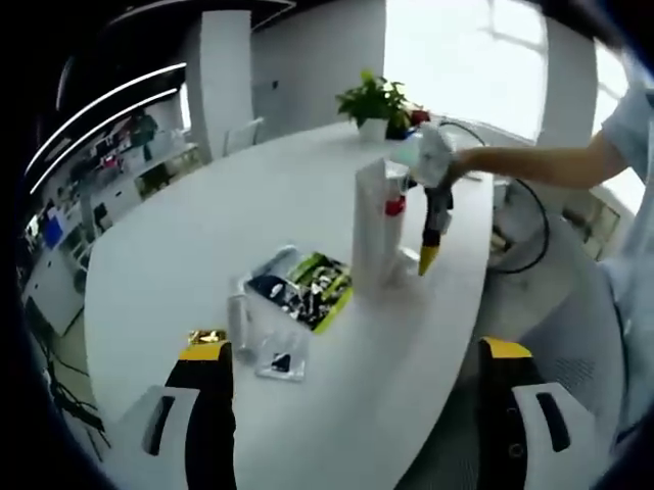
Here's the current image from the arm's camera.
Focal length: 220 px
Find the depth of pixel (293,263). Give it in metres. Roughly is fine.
0.34 m
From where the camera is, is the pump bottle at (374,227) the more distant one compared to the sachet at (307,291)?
no
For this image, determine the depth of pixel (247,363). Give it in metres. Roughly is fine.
0.22 m
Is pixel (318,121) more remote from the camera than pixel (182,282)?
yes
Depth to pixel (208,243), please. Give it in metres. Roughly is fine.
0.39 m
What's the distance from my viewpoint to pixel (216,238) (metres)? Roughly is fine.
0.40 m
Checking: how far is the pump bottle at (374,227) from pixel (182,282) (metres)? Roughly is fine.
0.35 m
